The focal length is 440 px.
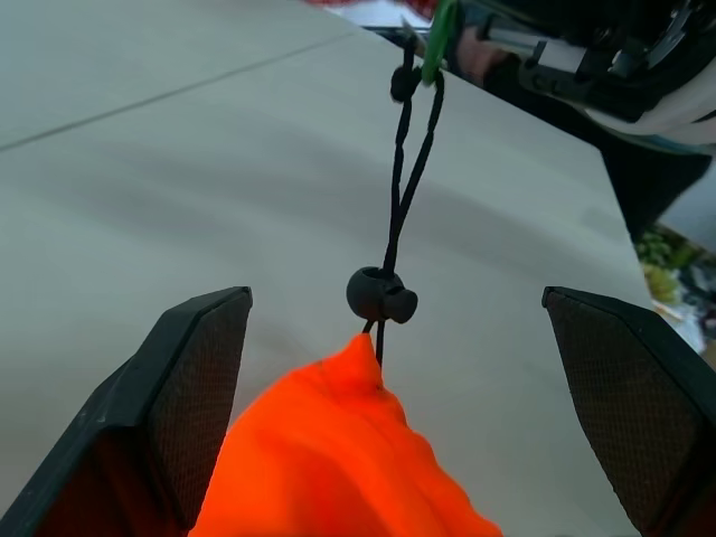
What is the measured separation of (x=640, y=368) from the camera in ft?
0.228

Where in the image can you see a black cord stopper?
[380, 295]

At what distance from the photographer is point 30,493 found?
0.052m

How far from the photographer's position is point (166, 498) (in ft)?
0.208

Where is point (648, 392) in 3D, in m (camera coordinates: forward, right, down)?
(0.068, 0.045, 0.019)

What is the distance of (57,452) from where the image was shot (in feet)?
0.181

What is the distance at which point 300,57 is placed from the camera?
1.580 ft

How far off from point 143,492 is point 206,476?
0.050 feet

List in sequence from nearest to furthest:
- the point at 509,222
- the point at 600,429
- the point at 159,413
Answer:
the point at 159,413
the point at 600,429
the point at 509,222

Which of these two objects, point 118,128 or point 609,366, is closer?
point 609,366

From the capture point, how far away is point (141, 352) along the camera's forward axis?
6.7cm

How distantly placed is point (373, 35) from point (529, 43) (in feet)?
2.067

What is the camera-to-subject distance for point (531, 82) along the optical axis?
15.0cm

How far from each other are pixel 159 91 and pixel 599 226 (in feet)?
1.333

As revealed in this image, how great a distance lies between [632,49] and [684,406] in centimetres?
11.8

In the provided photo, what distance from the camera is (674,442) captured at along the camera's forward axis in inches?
2.44

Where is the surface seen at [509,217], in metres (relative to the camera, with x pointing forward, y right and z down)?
(0.365, 0.126, -0.044)

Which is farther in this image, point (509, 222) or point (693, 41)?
point (509, 222)
